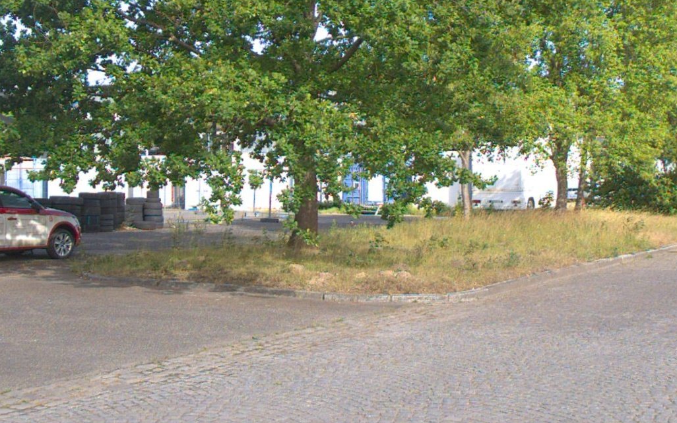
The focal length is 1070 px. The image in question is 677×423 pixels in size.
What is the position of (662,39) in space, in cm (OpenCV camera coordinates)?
(1095, -552, 3622)

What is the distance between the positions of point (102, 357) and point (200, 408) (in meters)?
2.38

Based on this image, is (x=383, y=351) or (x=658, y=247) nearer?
(x=383, y=351)

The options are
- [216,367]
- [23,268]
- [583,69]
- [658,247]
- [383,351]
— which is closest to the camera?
[216,367]

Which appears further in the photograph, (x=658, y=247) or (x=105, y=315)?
(x=658, y=247)

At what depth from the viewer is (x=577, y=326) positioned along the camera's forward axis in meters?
12.1

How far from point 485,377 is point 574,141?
22228 mm

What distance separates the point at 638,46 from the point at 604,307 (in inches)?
764

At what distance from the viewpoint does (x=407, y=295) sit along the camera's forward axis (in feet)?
49.9

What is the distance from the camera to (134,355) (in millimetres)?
9810

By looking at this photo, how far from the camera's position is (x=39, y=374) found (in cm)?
869

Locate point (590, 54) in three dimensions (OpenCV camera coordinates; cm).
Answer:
(721, -428, 3057)

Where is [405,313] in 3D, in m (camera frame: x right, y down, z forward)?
(0.87, 1.27, 14.02)

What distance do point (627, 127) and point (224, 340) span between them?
22.5 m

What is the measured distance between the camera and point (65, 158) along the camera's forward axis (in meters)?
16.3

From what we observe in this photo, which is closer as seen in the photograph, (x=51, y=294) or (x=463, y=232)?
(x=51, y=294)

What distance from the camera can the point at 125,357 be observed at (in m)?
9.61

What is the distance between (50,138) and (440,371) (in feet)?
30.8

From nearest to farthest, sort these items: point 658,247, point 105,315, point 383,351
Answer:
1. point 383,351
2. point 105,315
3. point 658,247

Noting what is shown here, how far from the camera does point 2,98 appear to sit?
58.2 feet

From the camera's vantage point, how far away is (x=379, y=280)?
51.6 ft

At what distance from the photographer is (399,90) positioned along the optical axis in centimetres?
1784

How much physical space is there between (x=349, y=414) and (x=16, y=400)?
247cm
